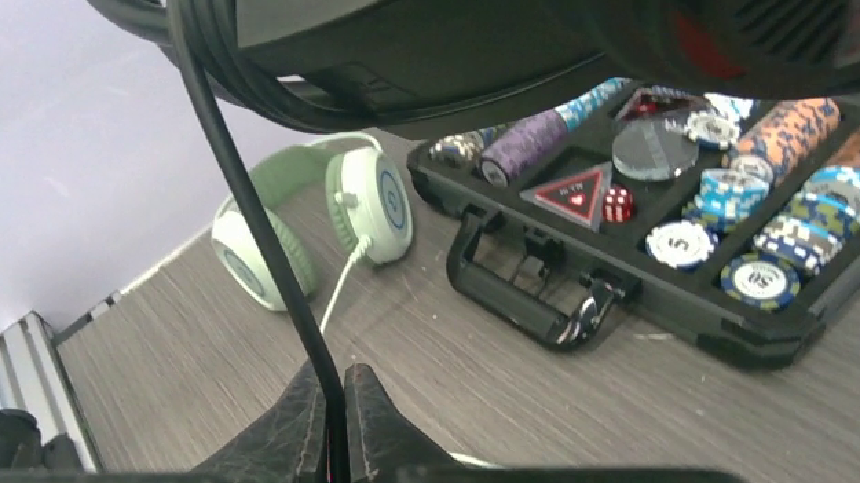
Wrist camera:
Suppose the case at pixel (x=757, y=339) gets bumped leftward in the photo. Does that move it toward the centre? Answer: Yes
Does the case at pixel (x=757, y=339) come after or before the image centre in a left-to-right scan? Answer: After
